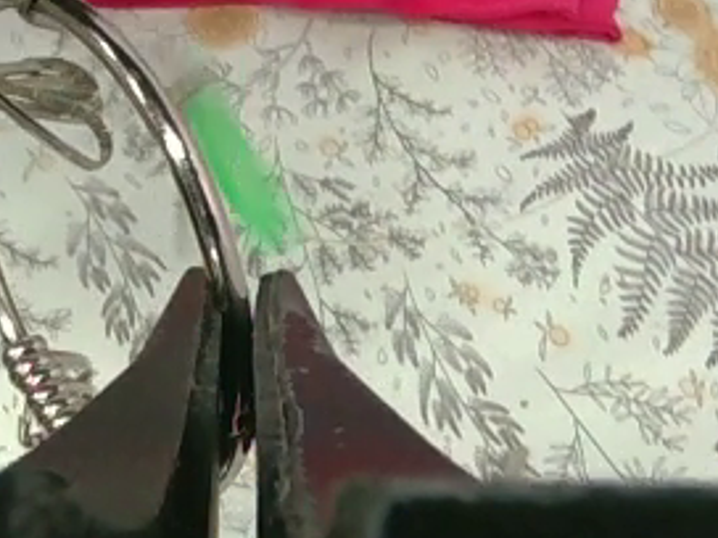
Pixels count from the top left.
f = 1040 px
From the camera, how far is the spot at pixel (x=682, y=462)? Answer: Around 43.8 cm.
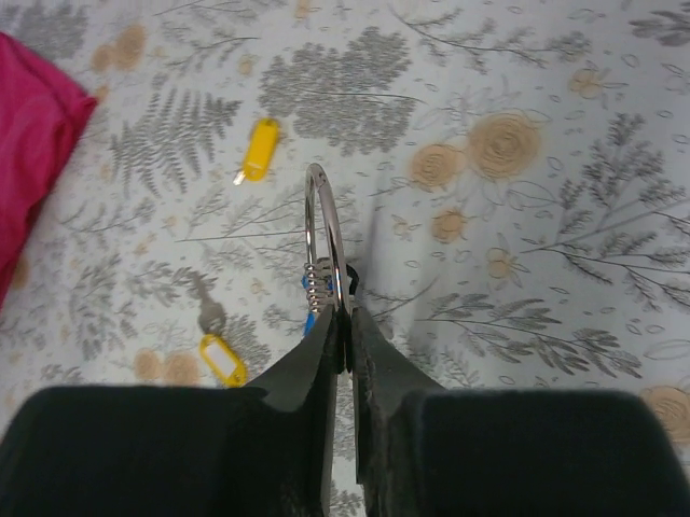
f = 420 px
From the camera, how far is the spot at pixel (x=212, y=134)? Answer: Around 34.3 cm.
